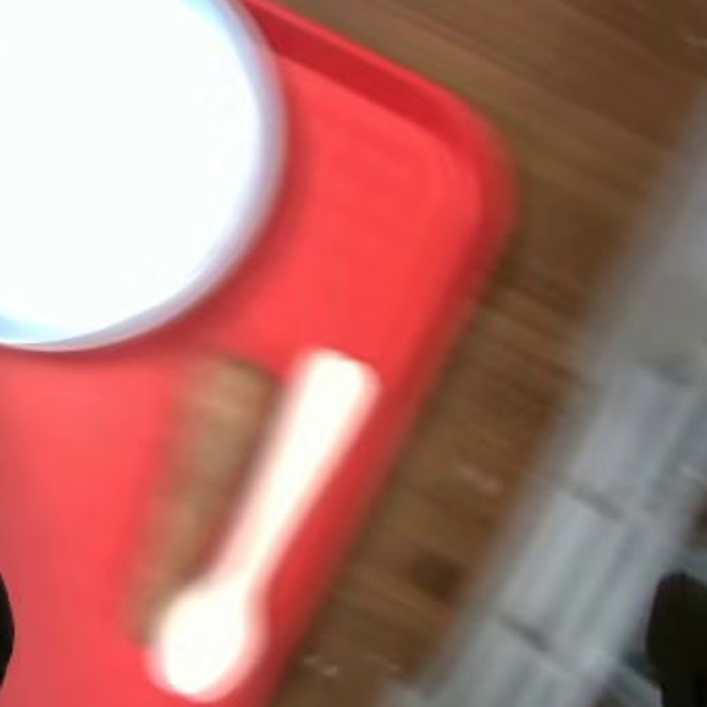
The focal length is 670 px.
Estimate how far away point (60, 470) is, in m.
0.29
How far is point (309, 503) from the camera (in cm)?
28.7
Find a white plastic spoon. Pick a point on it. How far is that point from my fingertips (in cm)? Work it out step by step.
Where the fingertips would meet: pixel (328, 606), depth ≈ 9.5 cm
White plastic spoon: pixel (205, 650), depth ≈ 27.9 cm
Forward = object depth - fingertip depth = 27.9 - 9.5 = 18.4 cm
Right of the fingertips ≈ -5.2 cm
Down from the fingertips ≈ 8.6 cm
Total distance = √(forward² + right² + down²) = √(18.4² + (-5.2)² + 8.6²) = 21.0 cm
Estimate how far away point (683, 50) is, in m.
0.31
